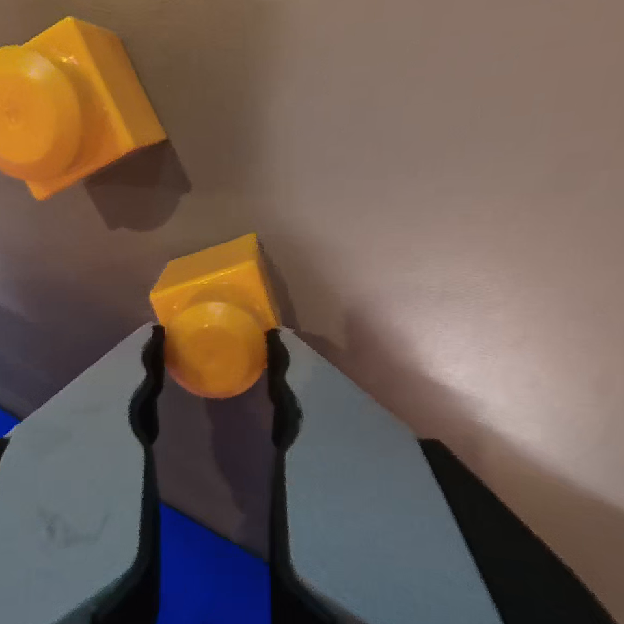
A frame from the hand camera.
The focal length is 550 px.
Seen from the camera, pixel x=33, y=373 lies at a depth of 0.198 metres.
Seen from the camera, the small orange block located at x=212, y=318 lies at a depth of 0.132 metres.
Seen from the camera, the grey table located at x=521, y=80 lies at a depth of 0.175 metres.
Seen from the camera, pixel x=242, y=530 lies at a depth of 0.226 metres.
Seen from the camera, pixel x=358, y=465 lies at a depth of 0.089 metres.
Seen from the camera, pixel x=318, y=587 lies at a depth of 0.067 metres.
